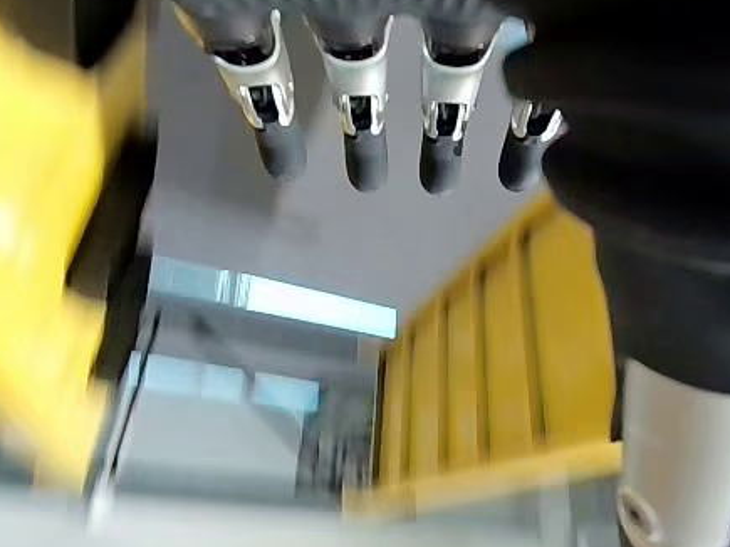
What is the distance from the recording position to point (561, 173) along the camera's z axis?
0.268ft

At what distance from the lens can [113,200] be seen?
23.19 inches

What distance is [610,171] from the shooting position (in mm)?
73

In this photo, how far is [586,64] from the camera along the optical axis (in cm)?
6.3

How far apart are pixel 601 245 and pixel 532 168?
0.371 ft

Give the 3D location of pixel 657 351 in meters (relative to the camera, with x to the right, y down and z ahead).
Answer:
(0.056, 0.015, 0.090)

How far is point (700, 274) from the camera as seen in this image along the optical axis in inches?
2.74

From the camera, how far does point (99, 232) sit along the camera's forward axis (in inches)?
22.30

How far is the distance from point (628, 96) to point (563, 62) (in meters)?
0.01

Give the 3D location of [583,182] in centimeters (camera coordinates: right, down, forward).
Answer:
(3.4, -1.4, 7.7)

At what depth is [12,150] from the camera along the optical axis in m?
0.35

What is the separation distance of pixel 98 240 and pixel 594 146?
1.886ft

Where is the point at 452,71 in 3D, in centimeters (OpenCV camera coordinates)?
(2.5, -5.6, 14.5)

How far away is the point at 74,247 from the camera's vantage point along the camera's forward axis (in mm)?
550

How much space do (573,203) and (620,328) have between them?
0.03 m

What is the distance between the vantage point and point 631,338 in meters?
0.10
